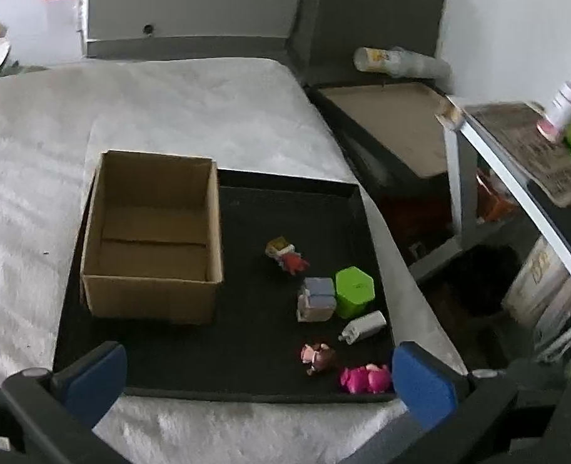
[request] For this image, determine the depth of the pink toy at x=366, y=376. I need it in cm. Answer in a sentence.
[reply] In this image, the depth of the pink toy at x=366, y=376 is roughly 51.6 cm.
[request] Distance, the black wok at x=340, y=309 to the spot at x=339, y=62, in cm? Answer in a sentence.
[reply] No black wok in view, so I can't say.
[request] How far away does the black tray at x=241, y=344 sit from the point where this was shot, in cm? Answer in a sentence.
[reply] Judging by eye, the black tray at x=241, y=344 is 52.8 cm from the camera.
[request] What's the distance to the green hexagonal block from the camera position, in cm? Answer in a sentence.
[reply] In this image, the depth of the green hexagonal block is roughly 57.7 cm.
